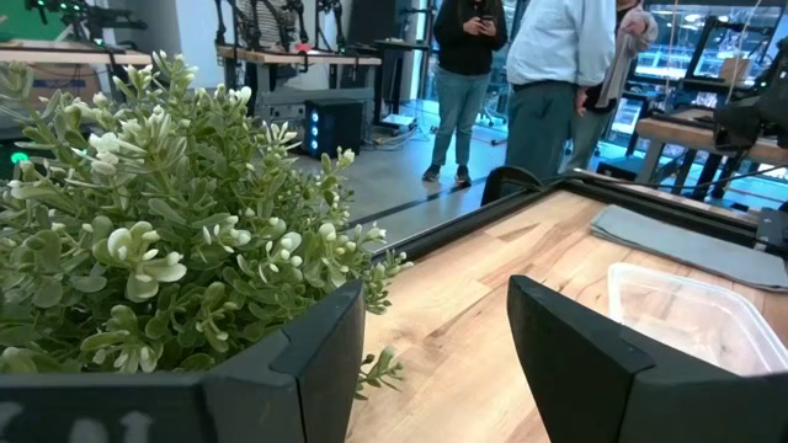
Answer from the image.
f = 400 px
1. Tell me how to nudge the arm so it's aiming right at the plant near (111,244).
left: 2.8 inches; up: 0.9 inches
2. Camera distance of the plant near (111,244)?
3.4 inches
